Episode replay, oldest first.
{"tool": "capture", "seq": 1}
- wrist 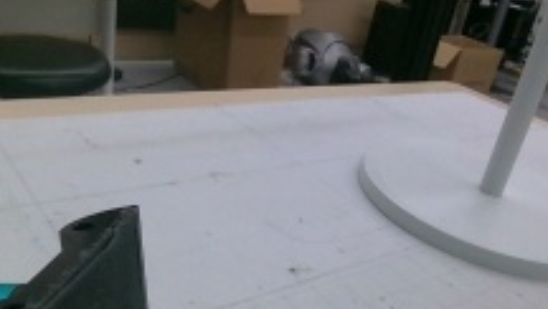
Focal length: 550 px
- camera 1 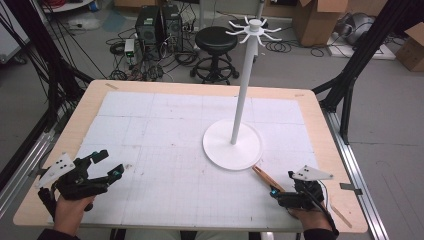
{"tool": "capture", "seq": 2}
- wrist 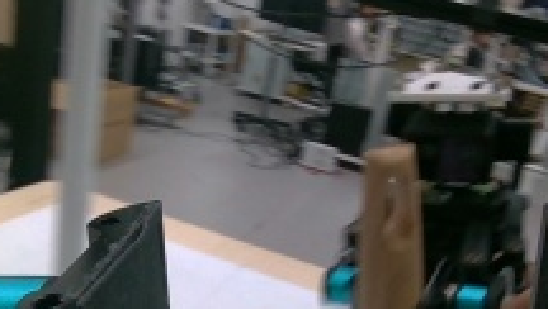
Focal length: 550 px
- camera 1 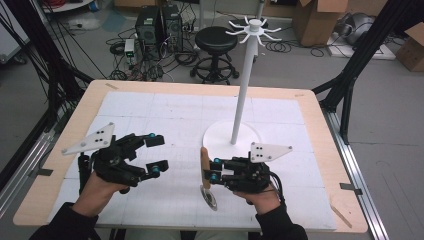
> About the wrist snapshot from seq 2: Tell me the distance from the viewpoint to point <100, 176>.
265.8 cm
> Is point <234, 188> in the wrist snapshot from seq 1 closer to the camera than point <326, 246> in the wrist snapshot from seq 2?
yes
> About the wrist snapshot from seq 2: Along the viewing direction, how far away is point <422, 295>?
18.8 cm
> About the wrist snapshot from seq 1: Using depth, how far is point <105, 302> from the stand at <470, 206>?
36.2 cm
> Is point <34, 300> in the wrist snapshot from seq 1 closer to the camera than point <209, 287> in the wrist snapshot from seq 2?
yes
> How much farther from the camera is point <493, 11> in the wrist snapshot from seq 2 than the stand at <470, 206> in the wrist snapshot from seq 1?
65.4 cm
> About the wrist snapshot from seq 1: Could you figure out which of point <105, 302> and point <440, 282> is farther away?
point <440, 282>
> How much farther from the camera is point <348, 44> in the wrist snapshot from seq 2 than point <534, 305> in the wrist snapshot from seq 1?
369.4 cm
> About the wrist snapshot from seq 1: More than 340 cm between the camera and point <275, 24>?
no
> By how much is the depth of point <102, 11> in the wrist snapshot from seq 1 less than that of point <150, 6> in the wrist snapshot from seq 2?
182.4 cm
